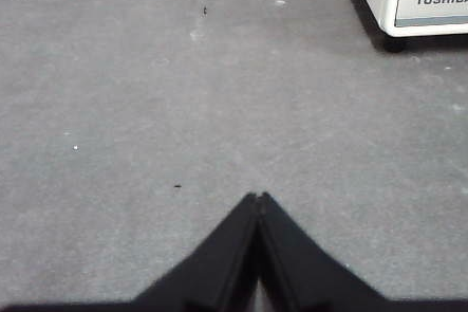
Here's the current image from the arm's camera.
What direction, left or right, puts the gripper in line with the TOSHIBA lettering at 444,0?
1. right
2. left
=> 1
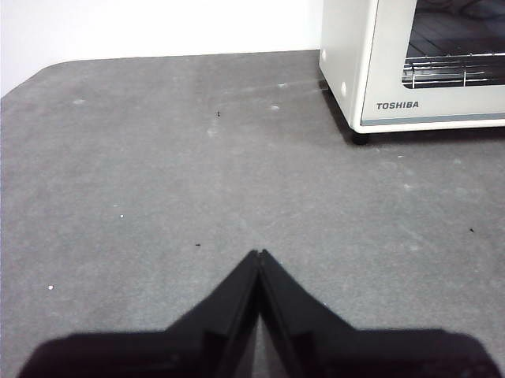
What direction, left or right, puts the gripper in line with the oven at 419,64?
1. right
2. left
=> 1
